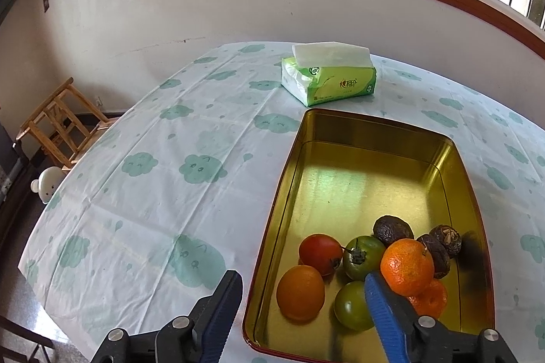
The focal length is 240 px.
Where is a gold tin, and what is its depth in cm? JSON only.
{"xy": [353, 169], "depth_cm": 26.0}
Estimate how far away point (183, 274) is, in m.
0.19
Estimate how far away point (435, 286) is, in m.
0.15
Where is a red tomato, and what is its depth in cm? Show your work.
Location: (320, 251)
Edge pixels: (302, 241), (339, 263)
Apparent span = √((339 − 302)² + (263 − 241)²) = 43 px
Actual span ≈ 3.3 cm
Depth = focal length × actual span ÷ apparent span = 240 × 3.3 ÷ 43 = 18.4 cm
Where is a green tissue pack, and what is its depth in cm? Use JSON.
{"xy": [320, 83], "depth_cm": 31.0}
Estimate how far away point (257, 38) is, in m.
0.73
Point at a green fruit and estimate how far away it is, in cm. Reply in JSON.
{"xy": [350, 309], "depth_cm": 14.8}
